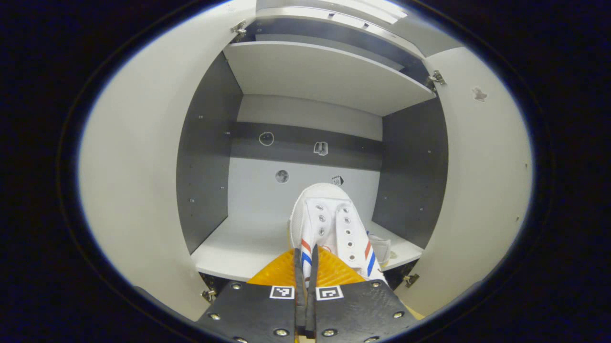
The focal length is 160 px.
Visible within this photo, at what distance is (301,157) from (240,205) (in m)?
0.182

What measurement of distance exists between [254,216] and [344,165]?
25.0cm

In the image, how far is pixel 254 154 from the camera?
0.305 meters

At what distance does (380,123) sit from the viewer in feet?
1.204

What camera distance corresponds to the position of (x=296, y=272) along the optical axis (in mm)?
83

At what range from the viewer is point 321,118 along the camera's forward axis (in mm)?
329

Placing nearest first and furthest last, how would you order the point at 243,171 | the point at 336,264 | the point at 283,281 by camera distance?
the point at 283,281, the point at 336,264, the point at 243,171

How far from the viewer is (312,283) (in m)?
0.069

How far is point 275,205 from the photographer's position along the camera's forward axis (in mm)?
330

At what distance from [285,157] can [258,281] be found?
277mm

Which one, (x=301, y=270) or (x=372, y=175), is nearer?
(x=301, y=270)

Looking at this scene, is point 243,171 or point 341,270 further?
point 243,171

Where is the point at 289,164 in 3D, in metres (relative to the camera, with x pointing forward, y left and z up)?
(0.325, 0.035, 0.023)

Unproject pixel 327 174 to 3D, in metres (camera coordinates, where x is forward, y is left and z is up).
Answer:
(0.346, -0.051, -0.002)

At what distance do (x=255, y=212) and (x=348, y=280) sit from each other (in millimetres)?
288

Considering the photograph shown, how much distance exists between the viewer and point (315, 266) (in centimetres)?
8.9

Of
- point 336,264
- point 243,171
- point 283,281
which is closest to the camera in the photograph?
point 283,281

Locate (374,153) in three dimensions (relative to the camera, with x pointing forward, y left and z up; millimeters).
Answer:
(370, -184, 62)

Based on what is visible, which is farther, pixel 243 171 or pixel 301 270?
pixel 243 171

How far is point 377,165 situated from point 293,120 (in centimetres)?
25.2

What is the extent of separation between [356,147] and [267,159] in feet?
0.703

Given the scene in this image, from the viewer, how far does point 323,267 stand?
0.290ft

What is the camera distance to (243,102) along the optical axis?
28.1 cm
